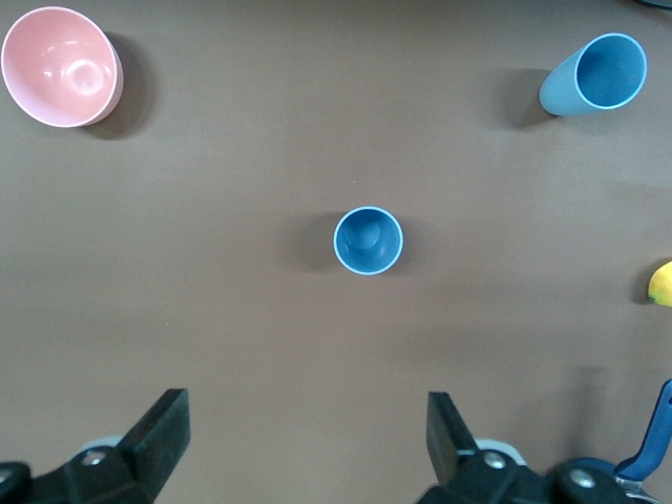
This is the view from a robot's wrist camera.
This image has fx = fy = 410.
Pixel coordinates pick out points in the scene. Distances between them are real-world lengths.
the spot at (401, 434) to the spot at (626, 318) dist = 37.0 centimetres
direct distance the spot at (197, 361)–the spot at (151, 404) = 10.1 centimetres
the spot at (626, 318) z-depth = 58.5 centimetres
distance from camera to the spot at (162, 218) = 56.1 centimetres
closer: the spot at (149, 41) or the spot at (151, 404) = the spot at (149, 41)
